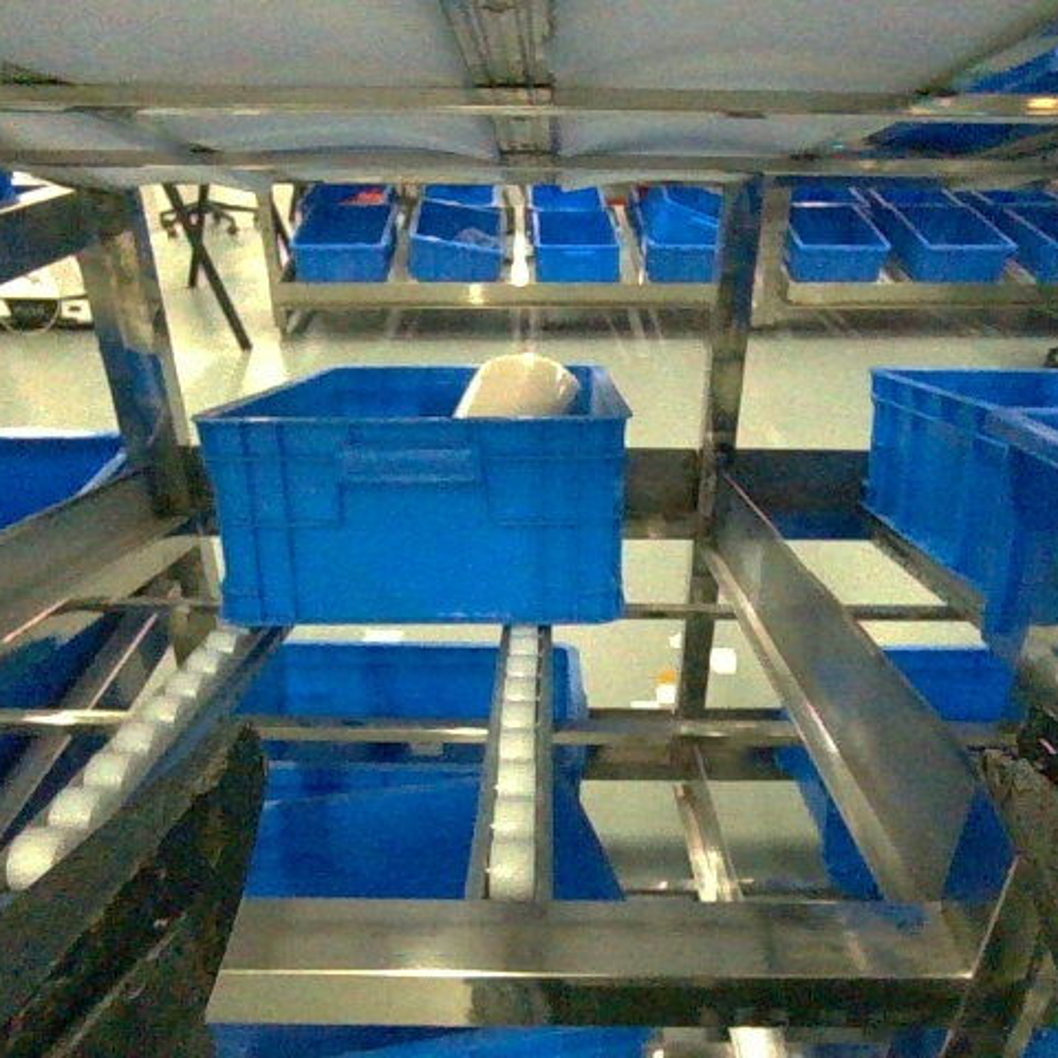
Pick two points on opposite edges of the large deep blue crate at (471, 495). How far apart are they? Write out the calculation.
True span ~ 29.9 cm
Edge pixels: (217, 497), (623, 494)
Apparent span = sqrt((623 - 217)**2 + (497 - 494)**2) = 406 px
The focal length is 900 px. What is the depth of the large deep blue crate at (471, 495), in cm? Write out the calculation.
Distance from the camera = focal length * true span / apparent span = 900 * 29.9 / 406 = 66.3 cm
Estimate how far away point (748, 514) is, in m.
0.874
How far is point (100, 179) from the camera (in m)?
0.819
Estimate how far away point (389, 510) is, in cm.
65.7
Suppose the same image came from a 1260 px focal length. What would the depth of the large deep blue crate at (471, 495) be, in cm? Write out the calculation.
Distance from the camera = focal length * true span / apparent span = 1260 * 29.9 / 406 = 92.8 cm
